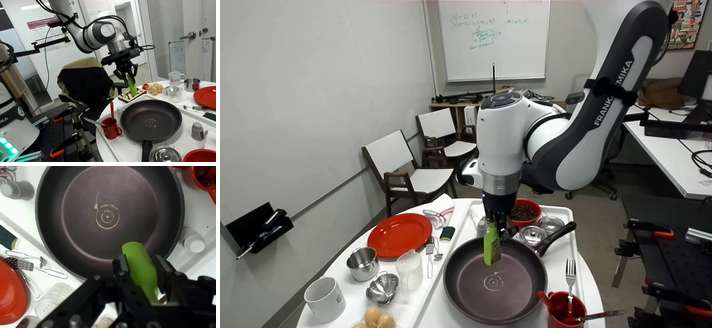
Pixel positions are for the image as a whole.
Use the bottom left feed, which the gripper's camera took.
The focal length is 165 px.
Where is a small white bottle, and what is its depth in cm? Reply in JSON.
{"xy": [193, 242], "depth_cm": 32.5}
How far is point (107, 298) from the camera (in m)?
0.119
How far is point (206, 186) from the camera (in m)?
0.287
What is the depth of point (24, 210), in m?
0.429
